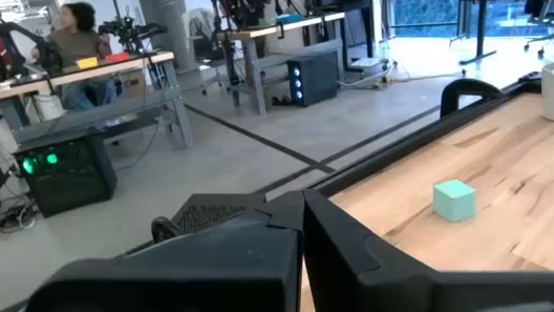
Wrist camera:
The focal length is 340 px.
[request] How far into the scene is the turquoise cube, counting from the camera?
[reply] 350 millimetres
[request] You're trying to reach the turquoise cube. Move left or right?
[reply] Right
